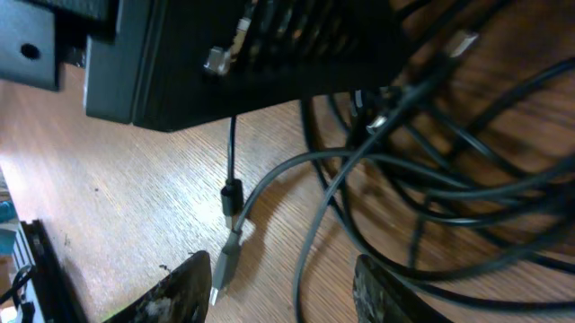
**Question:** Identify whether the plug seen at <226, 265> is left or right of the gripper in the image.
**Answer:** left

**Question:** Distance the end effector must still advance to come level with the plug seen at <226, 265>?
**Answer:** 5.5 centimeters

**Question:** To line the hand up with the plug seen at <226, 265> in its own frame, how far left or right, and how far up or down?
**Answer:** left: 3.4 centimeters, down: 5.3 centimeters

